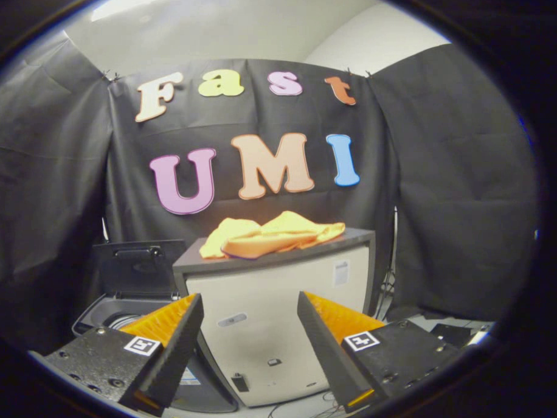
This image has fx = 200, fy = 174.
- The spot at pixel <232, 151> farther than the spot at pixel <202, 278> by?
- 50.3 cm
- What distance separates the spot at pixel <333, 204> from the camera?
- 91.0 cm
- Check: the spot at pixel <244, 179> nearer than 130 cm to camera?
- yes
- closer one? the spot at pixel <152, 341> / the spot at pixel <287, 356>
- the spot at pixel <152, 341>
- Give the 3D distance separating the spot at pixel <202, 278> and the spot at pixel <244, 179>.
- 57.7 cm
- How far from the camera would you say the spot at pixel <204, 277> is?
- 28.4 cm
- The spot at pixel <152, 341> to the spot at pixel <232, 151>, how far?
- 81.8 cm
